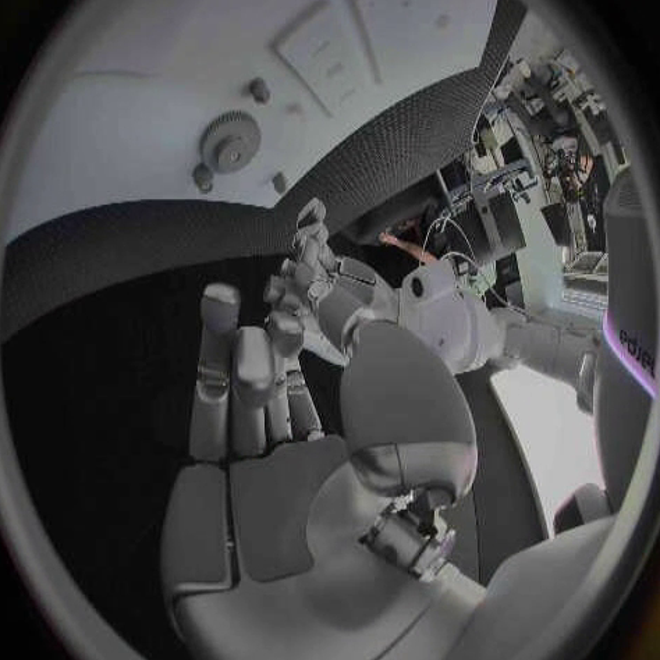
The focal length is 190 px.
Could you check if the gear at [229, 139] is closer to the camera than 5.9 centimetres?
no
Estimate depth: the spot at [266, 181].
23.0 centimetres
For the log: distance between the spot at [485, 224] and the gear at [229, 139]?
129.5 centimetres
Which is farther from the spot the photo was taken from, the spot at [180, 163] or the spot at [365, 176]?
the spot at [365, 176]
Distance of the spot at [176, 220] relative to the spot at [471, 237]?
141.6 centimetres
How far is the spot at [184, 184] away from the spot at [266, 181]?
11.8 centimetres
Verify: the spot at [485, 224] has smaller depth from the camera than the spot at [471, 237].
yes
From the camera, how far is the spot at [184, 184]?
14.3 centimetres
